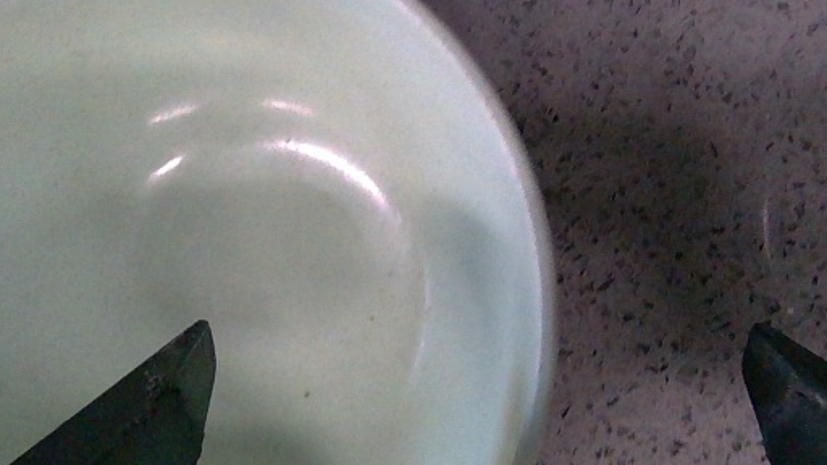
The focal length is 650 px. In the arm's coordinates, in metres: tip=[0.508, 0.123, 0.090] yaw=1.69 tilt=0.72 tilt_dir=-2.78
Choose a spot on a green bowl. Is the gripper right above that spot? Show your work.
Green bowl: pixel (180, 121)
Where the gripper would land: (490, 328)
Gap right in the picture ≈ -0.073 m
Gap up in the picture ≈ 0.047 m
Picture right, in the arm's axes = (cos(yaw), sin(yaw)) = (cos(1.69), sin(1.69)) = (-0.119, 0.993)
Picture up, in the arm's axes = (-sin(yaw), cos(yaw)) = (-0.993, -0.119)
Move = gap right × picture right + gap up × picture up = -0.073 × (-0.119, 0.993) + 0.047 × (-0.993, -0.119) = (-0.038, -0.078) m
Target = tip + move = (0.508, 0.123) + (-0.038, -0.078) = (0.470, 0.045) m
Length of the move = √((-0.038)² + (-0.078)²) = 0.087 m
Lined up (within 0.02 m)? 0.087 ≥ 0.02, so no
